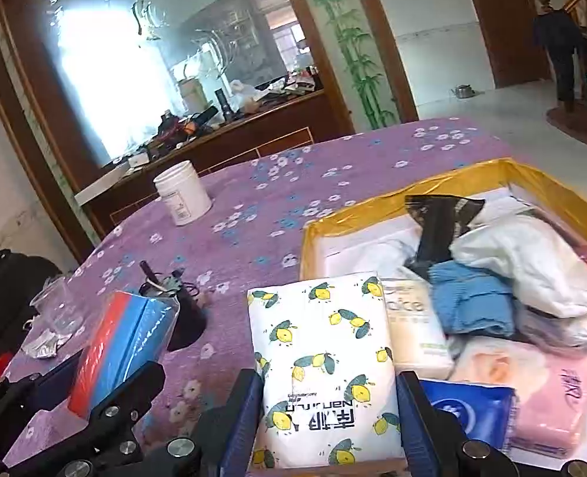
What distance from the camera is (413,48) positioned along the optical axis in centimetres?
388.0

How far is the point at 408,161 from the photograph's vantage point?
546 millimetres

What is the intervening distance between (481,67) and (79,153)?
454.9cm

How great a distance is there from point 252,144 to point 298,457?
1.32 metres

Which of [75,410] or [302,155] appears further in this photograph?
[302,155]

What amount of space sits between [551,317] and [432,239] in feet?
0.41

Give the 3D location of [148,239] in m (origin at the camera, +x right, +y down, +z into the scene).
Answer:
(-0.308, -0.003, 0.724)

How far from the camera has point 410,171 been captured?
1.669ft

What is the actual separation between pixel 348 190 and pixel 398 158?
0.394ft

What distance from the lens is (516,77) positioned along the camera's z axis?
384.0 centimetres

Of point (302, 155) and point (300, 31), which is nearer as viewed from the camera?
point (302, 155)

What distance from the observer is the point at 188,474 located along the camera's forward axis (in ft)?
0.21

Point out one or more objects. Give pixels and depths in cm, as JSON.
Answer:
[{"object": "blue pack", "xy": [470, 410], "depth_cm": 12.3}, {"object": "pink tissue pack", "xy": [553, 401], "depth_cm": 12.2}]

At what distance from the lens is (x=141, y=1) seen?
3.998 feet

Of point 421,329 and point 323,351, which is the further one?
point 421,329

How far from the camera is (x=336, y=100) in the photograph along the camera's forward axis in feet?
4.11

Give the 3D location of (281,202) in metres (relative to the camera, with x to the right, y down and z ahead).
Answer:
(-0.021, -0.058, 0.593)

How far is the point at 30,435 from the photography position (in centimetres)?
30.1
